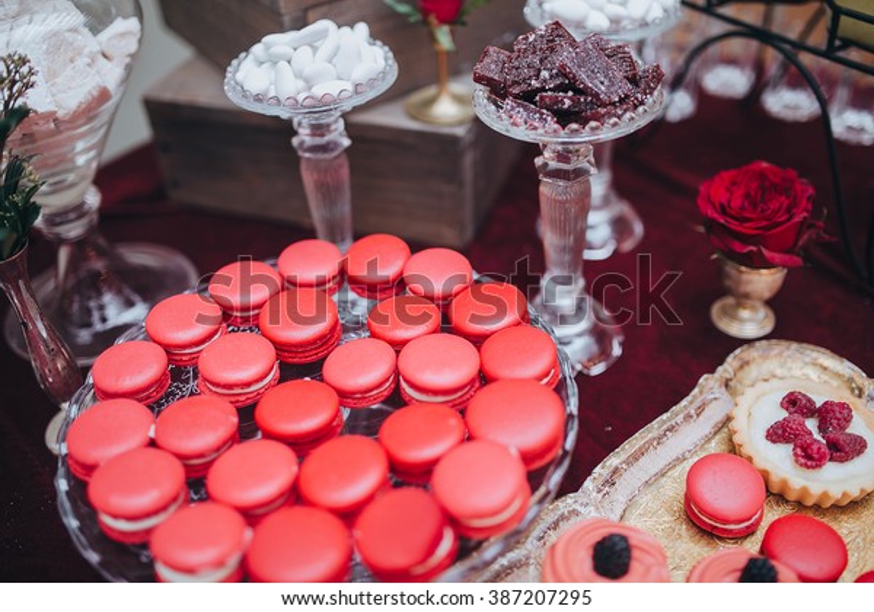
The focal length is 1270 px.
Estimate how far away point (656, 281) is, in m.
0.86
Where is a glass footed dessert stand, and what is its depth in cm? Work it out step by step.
Position in the image: (570, 226)
Opposite edges: (558, 130), (584, 372)
Size in pixels = sqrt((584 - 558)**2 + (372 - 130)**2) = 243 px
Real size ~ 14.4 cm
Depth = focal length * real size / size in pixels = 1270 * 14.4 / 243 = 75.3 cm
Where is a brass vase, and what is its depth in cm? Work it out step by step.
Position in the image: (440, 96)
Opposite edges: (433, 35), (442, 124)
Size in pixels = sqrt((442 - 433)**2 + (124 - 35)**2) = 89 px
Real size ~ 6.0 cm
Depth = focal length * real size / size in pixels = 1270 * 6.0 / 89 = 85.6 cm
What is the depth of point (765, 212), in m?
0.75
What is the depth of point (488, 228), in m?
0.91
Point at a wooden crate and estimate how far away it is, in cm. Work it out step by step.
Position in the image: (380, 161)
Opposite edges: (153, 131), (497, 190)
Size in pixels = sqrt((497 - 153)**2 + (190 - 131)**2) = 349 px
Real size ~ 24.5 cm
Depth = focal length * real size / size in pixels = 1270 * 24.5 / 349 = 89.2 cm
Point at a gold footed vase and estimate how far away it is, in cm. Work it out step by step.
Position in the image: (746, 300)
Opposite edges: (736, 337), (755, 268)
Size in pixels = sqrt((755 - 736)**2 + (337 - 268)**2) = 72 px
Real size ~ 4.5 cm
Depth = focal length * real size / size in pixels = 1270 * 4.5 / 72 = 79.4 cm
